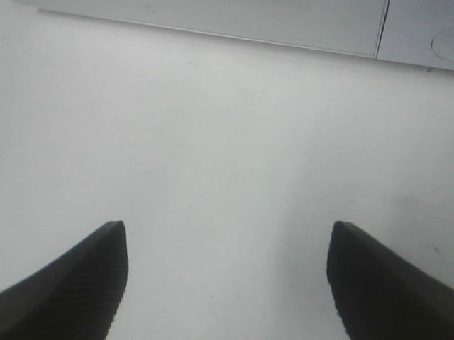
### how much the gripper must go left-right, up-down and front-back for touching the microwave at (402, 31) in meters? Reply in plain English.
It's 0.106 meters right, 0.066 meters up and 0.120 meters forward.

